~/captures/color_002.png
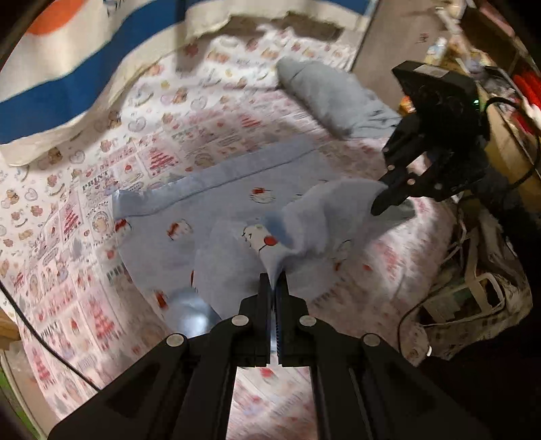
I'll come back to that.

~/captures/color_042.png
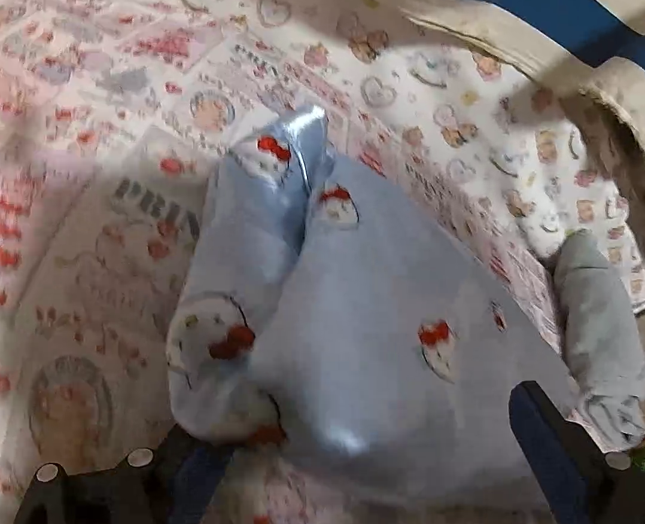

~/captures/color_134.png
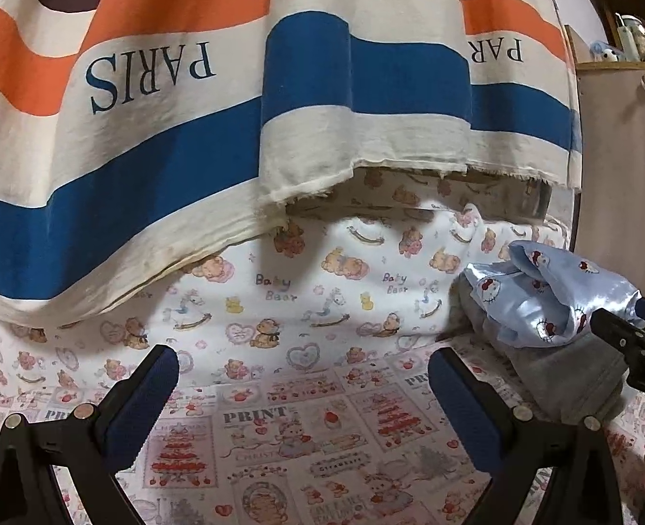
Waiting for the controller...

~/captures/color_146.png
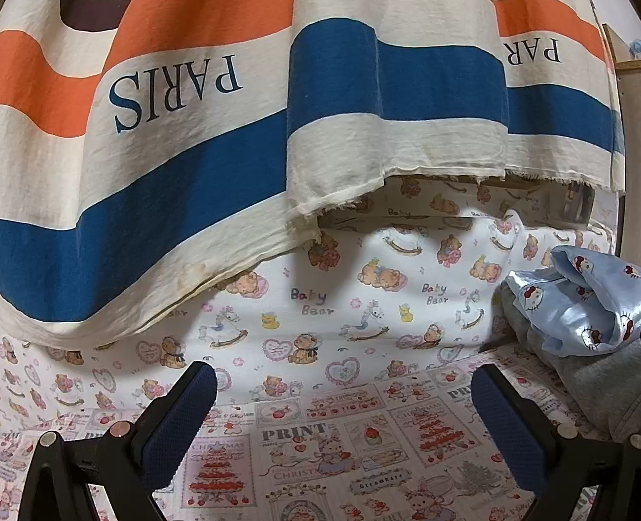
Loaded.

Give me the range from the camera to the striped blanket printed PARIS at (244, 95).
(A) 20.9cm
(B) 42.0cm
(A)
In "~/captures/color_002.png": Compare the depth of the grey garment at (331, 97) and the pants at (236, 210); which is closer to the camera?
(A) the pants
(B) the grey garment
(A)
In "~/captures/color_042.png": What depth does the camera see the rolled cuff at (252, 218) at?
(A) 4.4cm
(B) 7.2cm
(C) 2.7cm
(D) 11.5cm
(D)
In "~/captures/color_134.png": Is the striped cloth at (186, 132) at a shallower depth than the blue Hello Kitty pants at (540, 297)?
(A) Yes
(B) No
(A)
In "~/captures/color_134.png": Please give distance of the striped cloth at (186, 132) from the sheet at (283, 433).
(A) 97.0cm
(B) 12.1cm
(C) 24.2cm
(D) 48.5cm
(C)
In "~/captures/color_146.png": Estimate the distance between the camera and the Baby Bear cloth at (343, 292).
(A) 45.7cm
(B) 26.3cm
(B)
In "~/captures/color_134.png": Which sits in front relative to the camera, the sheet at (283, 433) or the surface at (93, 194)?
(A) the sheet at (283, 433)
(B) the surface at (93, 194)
(B)
